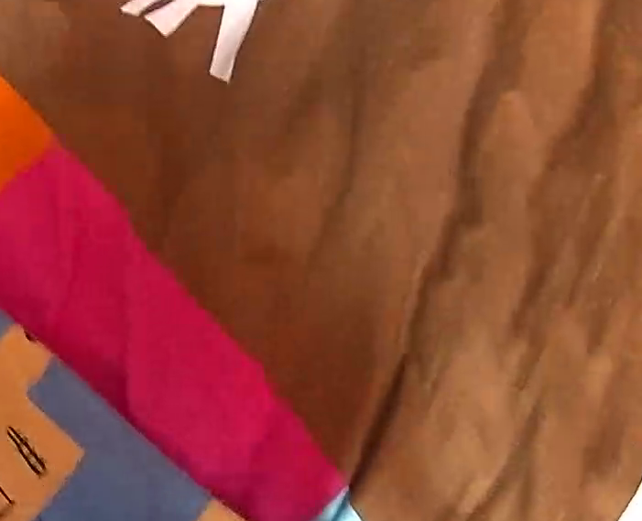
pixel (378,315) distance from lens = 7 inches
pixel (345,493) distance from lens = 6 inches
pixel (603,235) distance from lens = 8 inches
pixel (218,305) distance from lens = 7 inches
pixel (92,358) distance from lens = 7 inches
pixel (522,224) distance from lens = 8 inches
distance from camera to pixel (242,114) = 8 inches
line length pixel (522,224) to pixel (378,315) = 2 inches
